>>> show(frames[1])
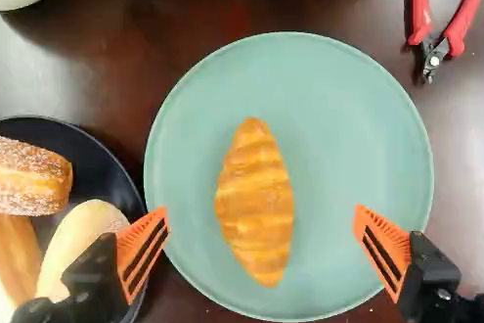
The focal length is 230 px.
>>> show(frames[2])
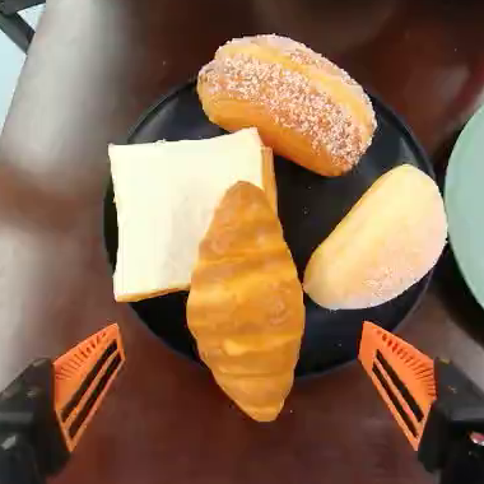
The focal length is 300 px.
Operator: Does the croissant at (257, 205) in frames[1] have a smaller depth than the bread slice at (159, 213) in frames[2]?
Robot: Yes
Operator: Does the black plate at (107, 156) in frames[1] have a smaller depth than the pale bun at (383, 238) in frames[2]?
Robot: No
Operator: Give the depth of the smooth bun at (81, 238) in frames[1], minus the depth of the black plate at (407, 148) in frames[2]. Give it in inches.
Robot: -2.7 inches
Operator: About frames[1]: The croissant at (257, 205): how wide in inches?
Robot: 2.6 inches
